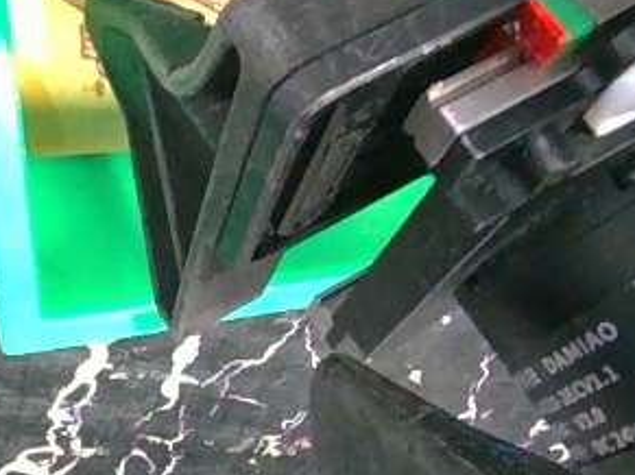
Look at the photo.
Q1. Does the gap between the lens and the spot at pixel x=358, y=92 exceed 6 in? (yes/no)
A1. No.

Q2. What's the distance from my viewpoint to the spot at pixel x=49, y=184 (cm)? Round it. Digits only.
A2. 25

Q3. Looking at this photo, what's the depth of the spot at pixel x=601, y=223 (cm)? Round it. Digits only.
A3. 14

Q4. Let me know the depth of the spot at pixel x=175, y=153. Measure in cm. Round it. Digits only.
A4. 18

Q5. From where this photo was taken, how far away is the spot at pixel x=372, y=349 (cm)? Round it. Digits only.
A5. 18

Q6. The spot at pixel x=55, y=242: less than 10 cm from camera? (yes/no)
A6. No.

